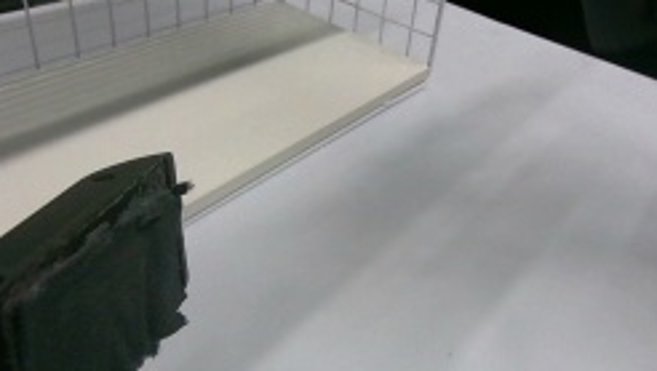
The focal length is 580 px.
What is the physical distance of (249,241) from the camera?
0.290 metres

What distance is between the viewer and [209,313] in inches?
10.02

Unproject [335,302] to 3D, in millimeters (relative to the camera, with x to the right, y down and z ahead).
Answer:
(4, 53, 265)

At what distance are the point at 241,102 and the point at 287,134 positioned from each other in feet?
0.136

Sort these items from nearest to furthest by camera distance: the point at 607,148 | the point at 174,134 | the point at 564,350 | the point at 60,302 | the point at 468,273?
the point at 60,302, the point at 564,350, the point at 468,273, the point at 174,134, the point at 607,148

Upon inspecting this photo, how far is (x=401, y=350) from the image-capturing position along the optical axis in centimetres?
24.7

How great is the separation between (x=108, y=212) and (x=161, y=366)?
6.93 inches

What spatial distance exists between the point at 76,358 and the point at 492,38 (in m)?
0.516

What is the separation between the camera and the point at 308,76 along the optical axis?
399mm

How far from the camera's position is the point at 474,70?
466 mm

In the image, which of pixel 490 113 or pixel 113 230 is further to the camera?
pixel 490 113

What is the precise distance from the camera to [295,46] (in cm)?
43.2

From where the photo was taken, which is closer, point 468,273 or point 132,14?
point 468,273

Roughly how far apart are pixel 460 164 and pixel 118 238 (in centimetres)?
30.5

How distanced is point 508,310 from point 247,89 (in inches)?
8.35

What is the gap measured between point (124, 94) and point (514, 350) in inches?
10.21

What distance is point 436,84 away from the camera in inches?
17.27

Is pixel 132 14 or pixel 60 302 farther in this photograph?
pixel 132 14

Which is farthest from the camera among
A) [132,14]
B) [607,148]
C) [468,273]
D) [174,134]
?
[132,14]

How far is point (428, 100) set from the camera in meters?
0.417

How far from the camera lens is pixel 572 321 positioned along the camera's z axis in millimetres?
266

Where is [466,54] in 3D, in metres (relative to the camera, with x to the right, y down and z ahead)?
(0.120, -0.114, 0.489)

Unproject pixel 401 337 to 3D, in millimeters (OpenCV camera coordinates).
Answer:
(32, 66, 252)
